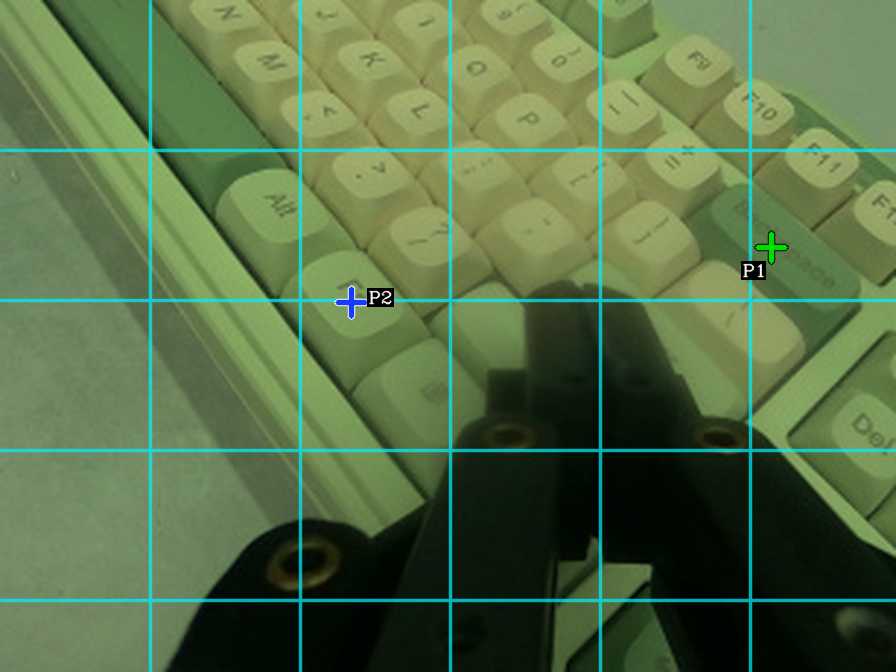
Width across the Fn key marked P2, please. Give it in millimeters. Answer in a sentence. The width across the Fn key marked P2 works out to 17 millimeters.
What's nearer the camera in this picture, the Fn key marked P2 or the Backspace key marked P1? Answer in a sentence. From the camera's viewpoint, the closer of the Fn key marked P2 and the Backspace key marked P1 is the Fn key.
